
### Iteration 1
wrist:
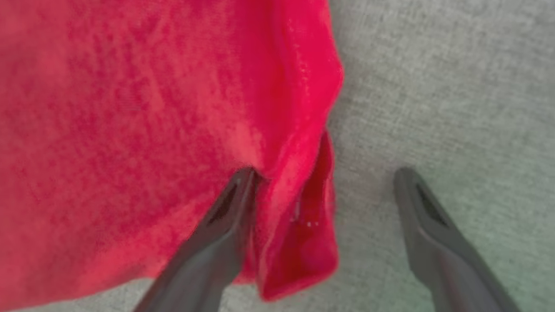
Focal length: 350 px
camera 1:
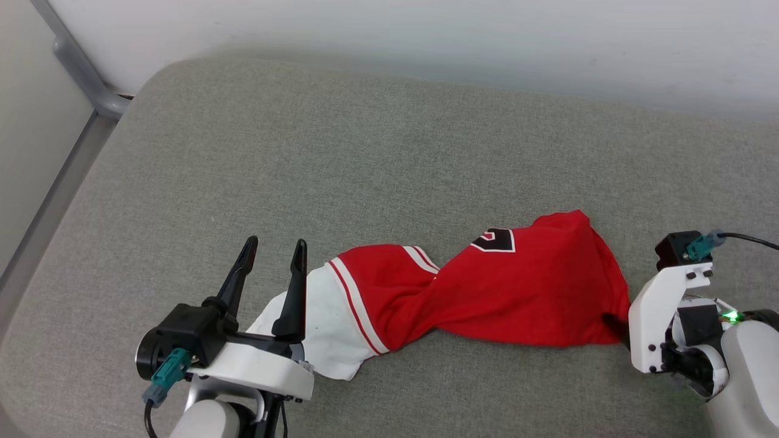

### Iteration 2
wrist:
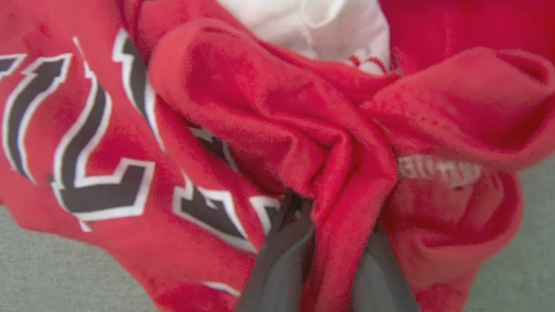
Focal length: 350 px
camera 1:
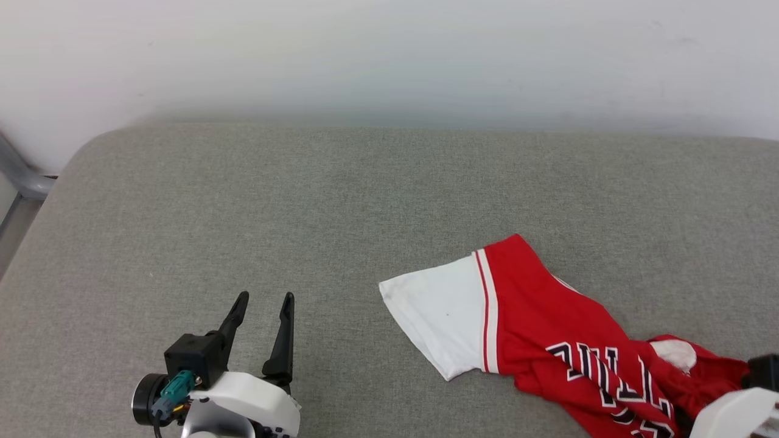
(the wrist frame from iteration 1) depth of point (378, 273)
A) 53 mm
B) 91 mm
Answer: B
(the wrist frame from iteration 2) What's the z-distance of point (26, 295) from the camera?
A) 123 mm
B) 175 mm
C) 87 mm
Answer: B
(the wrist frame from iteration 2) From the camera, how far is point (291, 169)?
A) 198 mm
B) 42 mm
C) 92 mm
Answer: C
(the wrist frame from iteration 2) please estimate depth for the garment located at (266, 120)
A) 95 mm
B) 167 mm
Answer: A
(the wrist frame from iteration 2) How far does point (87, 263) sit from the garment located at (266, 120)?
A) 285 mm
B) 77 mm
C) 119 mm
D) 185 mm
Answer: C
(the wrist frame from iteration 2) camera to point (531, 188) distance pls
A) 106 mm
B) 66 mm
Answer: A
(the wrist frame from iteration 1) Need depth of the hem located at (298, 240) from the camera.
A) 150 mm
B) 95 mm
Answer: B
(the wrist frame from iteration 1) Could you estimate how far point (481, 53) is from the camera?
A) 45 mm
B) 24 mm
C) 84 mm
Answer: C
